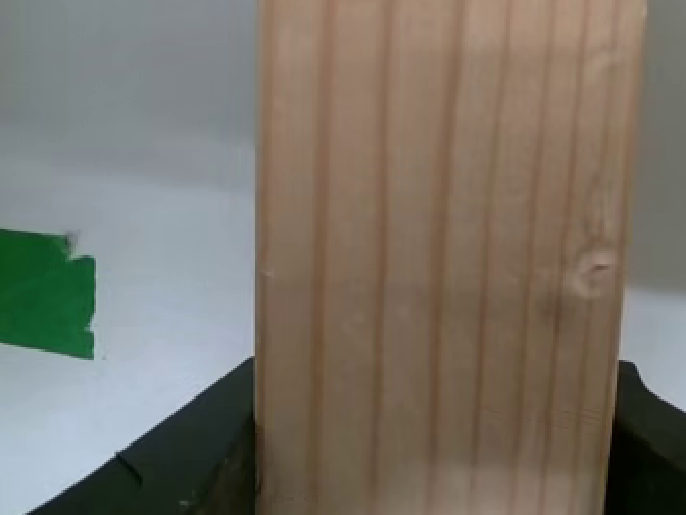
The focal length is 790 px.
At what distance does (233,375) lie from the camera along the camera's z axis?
0.328 feet

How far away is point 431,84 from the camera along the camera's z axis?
0.076 metres

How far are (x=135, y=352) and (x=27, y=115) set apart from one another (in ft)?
0.180

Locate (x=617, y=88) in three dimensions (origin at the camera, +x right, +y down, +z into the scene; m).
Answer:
(0.026, -0.016, 0.074)

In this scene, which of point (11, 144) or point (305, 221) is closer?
point (305, 221)

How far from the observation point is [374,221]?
0.259 feet

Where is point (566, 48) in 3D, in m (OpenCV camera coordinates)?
(0.021, -0.020, 0.074)

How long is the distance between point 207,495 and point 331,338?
0.80 inches

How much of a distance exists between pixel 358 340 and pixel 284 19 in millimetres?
32

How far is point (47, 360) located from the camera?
0.178 metres

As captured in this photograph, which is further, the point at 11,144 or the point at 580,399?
the point at 11,144

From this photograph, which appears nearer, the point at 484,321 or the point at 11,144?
the point at 484,321

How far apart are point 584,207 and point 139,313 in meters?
0.114

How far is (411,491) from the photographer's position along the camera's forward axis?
0.083m

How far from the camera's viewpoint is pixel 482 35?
0.246 feet

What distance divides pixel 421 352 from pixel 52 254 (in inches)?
4.60

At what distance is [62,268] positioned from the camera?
0.565 feet

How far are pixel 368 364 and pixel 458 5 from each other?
3.6cm

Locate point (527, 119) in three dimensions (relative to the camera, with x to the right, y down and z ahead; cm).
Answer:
(1.8, -1.3, 7.5)

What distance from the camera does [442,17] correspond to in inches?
2.96

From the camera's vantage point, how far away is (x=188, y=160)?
15.6 centimetres
